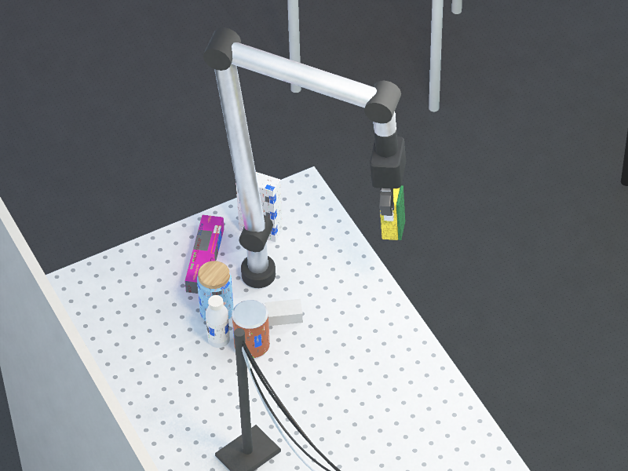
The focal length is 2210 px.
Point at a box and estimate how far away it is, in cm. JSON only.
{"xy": [204, 248], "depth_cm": 469.8}
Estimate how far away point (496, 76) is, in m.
6.02
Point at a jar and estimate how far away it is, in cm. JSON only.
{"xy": [214, 284], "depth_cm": 451.6}
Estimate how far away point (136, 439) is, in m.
3.81
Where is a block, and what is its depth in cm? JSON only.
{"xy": [284, 312], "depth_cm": 459.5}
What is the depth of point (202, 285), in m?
4.53
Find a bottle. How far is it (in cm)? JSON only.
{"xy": [217, 323], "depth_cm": 451.3}
